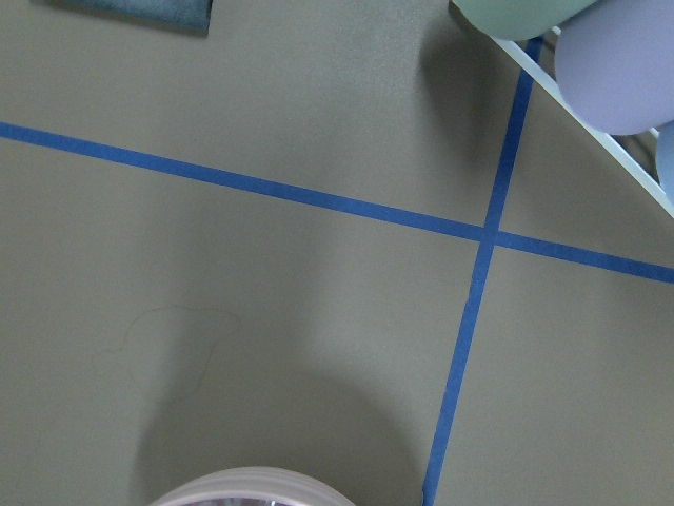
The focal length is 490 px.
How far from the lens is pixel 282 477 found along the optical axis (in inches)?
10.97

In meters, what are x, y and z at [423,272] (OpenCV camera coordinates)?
(0.058, 0.014, 0.330)

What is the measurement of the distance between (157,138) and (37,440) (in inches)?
8.96

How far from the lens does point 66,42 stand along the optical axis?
0.330 metres

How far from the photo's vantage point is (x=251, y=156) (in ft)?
1.083

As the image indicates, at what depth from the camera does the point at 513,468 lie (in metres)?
0.334

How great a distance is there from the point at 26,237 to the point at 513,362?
345mm

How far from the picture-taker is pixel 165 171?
1.088 feet

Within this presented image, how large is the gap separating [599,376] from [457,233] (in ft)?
0.450

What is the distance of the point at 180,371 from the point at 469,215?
8.84 inches

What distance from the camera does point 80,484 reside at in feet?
1.121

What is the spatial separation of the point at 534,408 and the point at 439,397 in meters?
0.065

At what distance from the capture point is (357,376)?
334mm

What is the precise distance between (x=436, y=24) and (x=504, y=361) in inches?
9.06

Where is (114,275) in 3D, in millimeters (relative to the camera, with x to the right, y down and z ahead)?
(-154, 17, 335)

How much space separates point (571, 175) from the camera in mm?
325

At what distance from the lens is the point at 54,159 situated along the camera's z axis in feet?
1.094

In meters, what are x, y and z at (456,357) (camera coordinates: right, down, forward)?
(0.080, 0.072, 0.332)
